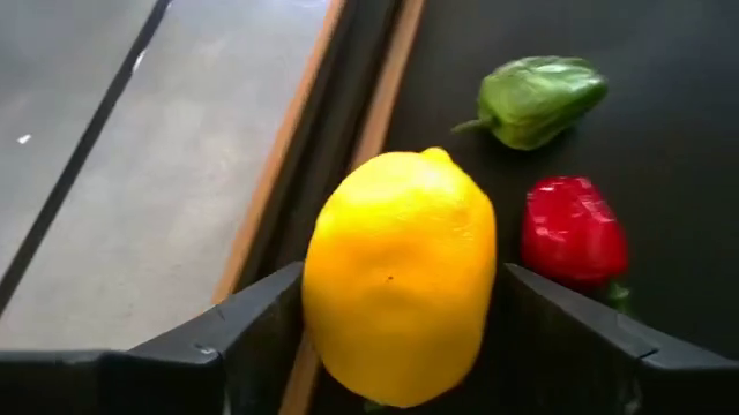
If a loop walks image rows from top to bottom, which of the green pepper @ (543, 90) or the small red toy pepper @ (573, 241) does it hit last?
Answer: the small red toy pepper
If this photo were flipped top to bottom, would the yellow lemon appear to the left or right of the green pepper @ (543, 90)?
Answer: left
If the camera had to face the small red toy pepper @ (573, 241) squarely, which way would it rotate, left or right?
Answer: right
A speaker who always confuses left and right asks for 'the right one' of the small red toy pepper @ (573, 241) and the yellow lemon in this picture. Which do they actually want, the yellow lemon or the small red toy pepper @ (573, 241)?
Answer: the yellow lemon
